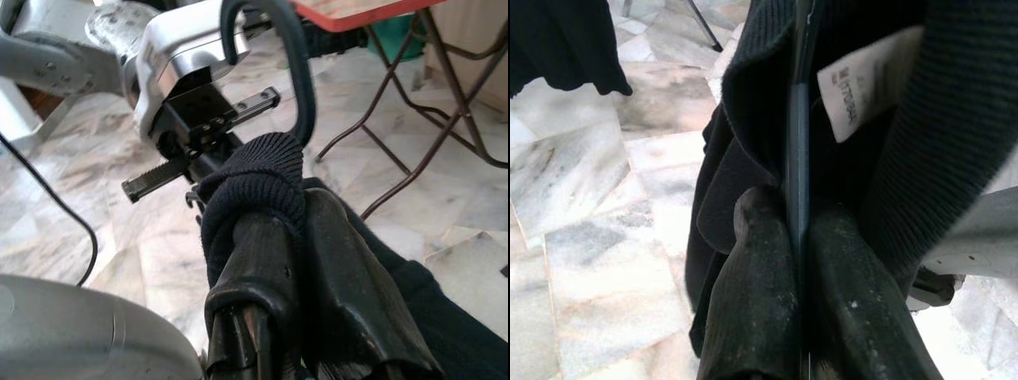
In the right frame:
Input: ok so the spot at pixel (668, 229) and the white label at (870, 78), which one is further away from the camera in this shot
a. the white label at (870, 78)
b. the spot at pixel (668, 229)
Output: b.
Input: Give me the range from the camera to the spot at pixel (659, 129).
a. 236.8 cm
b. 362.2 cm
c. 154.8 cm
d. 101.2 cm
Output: d.
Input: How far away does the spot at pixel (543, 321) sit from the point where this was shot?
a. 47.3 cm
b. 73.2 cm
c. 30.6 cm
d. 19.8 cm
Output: b.
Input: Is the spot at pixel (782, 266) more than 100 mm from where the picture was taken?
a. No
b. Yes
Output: a.
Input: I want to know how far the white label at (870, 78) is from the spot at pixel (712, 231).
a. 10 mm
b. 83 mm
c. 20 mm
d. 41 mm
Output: b.
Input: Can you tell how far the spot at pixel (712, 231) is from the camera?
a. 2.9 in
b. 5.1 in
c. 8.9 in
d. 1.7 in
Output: b.
